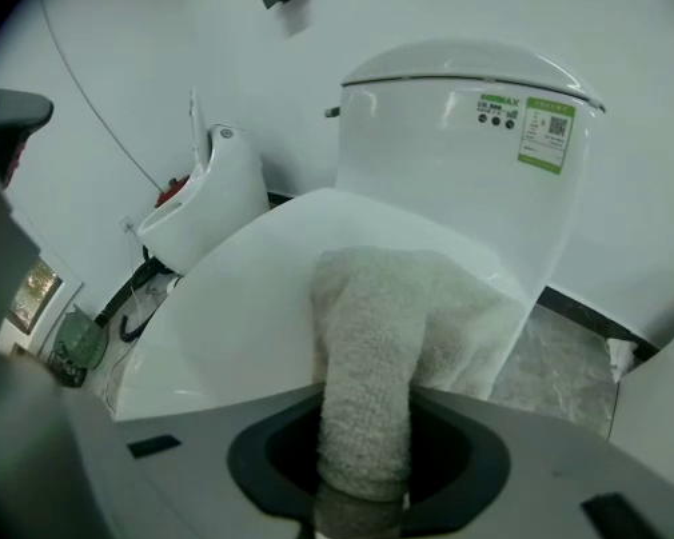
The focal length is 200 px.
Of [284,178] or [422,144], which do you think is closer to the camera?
[422,144]

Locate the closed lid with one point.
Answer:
[230,308]

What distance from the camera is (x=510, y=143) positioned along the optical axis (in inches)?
5.73

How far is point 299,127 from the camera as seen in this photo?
800 mm

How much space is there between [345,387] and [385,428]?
0.02 m

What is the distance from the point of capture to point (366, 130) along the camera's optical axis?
11.16 inches

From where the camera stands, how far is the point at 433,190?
0.824ft

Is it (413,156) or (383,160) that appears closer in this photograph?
(413,156)

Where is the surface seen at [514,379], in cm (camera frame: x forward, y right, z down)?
(37.4, 47.9, 30.5)

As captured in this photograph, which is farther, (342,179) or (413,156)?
(342,179)

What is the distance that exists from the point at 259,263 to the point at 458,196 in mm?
272

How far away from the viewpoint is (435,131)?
0.21 meters

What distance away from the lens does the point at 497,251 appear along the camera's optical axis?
0.672 feet

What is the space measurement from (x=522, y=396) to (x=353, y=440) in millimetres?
619

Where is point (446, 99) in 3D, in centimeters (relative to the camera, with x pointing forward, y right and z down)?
(17.7, 12.2, -20.9)

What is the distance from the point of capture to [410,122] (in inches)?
8.96

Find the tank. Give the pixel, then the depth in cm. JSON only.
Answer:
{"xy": [463, 148], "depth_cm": 19.3}

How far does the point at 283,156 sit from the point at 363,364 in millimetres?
1183

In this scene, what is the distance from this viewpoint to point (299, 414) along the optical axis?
66 mm
